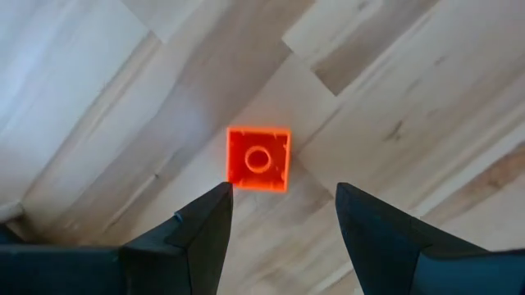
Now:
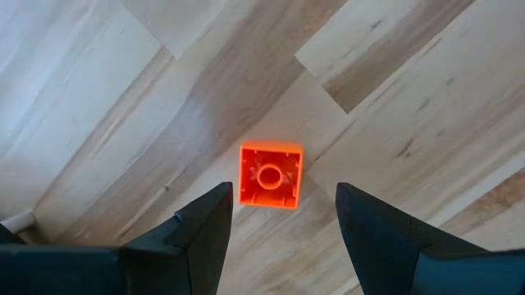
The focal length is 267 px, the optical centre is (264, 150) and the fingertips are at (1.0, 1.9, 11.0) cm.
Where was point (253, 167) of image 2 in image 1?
[241, 150]
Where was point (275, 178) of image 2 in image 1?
[263, 161]
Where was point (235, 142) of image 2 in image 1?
[223, 125]
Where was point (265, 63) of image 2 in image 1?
[252, 46]
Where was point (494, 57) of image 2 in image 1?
[483, 36]
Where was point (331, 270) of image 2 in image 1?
[323, 256]
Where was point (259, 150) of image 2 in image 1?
[247, 132]
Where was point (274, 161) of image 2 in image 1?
[262, 144]
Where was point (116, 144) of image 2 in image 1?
[104, 132]
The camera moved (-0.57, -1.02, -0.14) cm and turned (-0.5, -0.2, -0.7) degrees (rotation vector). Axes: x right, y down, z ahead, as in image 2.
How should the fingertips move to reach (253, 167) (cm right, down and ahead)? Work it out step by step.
Match in image 1: (241, 150)
Lens distortion: small
Corrected for the turn = (241, 150) rotated by (0.5, 0.2, 0.7) degrees = (242, 147)
Shift in y = 147 − 167 = -20 px
Pixels from centre = 147 − 150 = -3 px
Depth = (focal length × move down − pixels from centre × move ahead) / shift = (267 × (-1.02) − (-3) × (-0.14)) / (-20) = (-272.34 − 0.42) / (-20) = -272.76 / (-20) = 13.6 cm
Right of the camera = (x − centre x) × depth / focal length = (253 − 264) × 13.6 / 267 = -0.6 cm
Down from the camera = (y − centre y) × depth / focal length = (167 − 150) × 13.6 / 267 = 0.9 cm
Offset = (right, down, depth) − fingertips = (-0.6, 0.9, 13.6) − (1.0, 1.9, 11.0) = (-1.6, -1.0, 2.6) cm
Is that point where the fingertips would close? no
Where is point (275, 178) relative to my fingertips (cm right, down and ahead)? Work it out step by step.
Match in image 1: (263, 161)
Lens distortion: small
Corrected for the turn = (263, 161) rotated by (0.5, 0.2, 0.7) degrees = (264, 159)
Shift in y = 159 − 178 = -19 px
Pixels from centre = 159 − 150 = 9 px
Depth = (focal length × move down − pixels from centre × move ahead) / shift = (267 × (-1.02) − 9 × (-0.14)) / (-19) = (-272.34 − (-1.26)) / (-19) = -271.08 / (-19) = 14.3 cm
Right of the camera = (x − centre x) × depth / focal length = (275 − 264) × 14.3 / 267 = 0.6 cm
Down from the camera = (y − centre y) × depth / focal length = (178 − 150) × 14.3 / 267 = 1.5 cm
Offset = (right, down, depth) − fingertips = (0.6, 1.5, 14.3) − (1.0, 1.9, 11.0) = (-0.4, -0.4, 3.3) cm
Is that point where the fingertips would close? no
